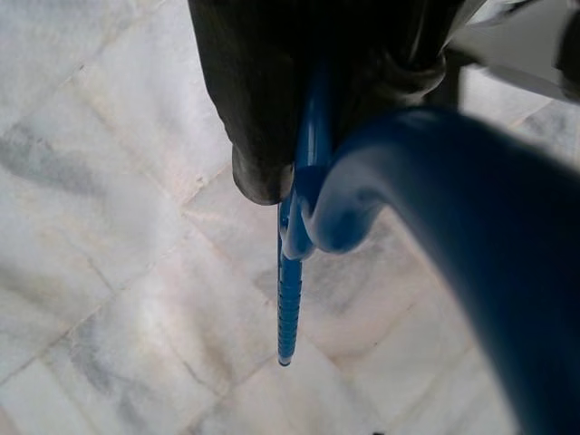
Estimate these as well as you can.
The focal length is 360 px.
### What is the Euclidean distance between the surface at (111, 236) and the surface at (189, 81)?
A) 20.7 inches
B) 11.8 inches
B)

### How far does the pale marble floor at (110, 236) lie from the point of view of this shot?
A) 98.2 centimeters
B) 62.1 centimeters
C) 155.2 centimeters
B)

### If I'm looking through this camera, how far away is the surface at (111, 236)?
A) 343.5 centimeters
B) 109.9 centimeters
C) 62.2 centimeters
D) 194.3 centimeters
C)

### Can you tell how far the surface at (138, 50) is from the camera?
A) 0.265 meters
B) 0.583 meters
B)

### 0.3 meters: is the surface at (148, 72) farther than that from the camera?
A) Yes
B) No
A)

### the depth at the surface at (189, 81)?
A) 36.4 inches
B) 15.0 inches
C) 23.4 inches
C)

